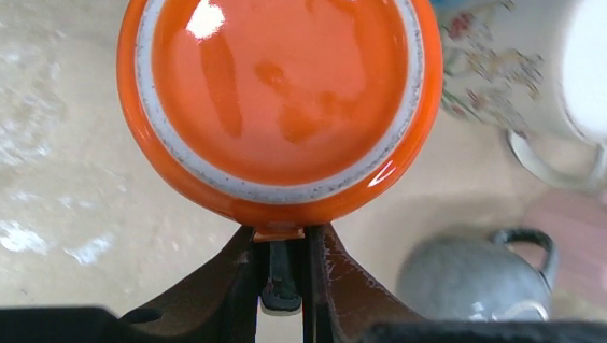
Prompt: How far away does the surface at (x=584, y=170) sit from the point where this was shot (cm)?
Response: That's 42.5 centimeters.

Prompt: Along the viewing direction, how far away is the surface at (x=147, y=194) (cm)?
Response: 27.5 centimeters from the camera.

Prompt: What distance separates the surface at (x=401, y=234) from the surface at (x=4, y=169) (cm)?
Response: They're about 26.3 centimeters apart.

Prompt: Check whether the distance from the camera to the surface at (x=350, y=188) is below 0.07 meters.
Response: No.

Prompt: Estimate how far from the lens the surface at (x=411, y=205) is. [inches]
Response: The surface at (x=411, y=205) sits about 13.9 inches away.

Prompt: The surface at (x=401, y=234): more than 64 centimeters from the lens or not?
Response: No.

